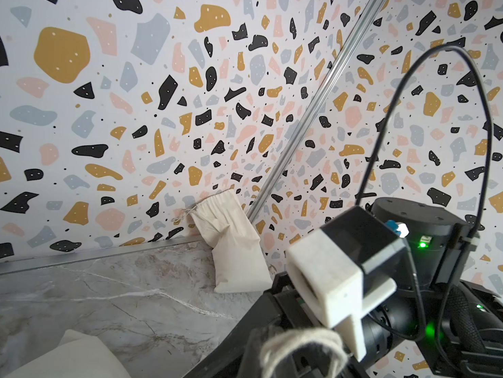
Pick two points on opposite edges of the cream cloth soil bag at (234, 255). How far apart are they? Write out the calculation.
Real size ~ 27.4 cm
Edge pixels: (214, 195), (246, 291)
Apparent size = sqrt((246 - 214)**2 + (291 - 195)**2) = 101 px
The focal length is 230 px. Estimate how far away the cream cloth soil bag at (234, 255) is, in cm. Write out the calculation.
Depth = focal length * real size / apparent size = 230 * 27.4 / 101 = 62.4 cm
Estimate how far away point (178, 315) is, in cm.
47.2
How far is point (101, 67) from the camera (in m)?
0.333
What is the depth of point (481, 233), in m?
0.602
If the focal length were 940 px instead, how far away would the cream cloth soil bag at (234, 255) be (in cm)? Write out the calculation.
Depth = focal length * real size / apparent size = 940 * 27.4 / 101 = 255.0 cm
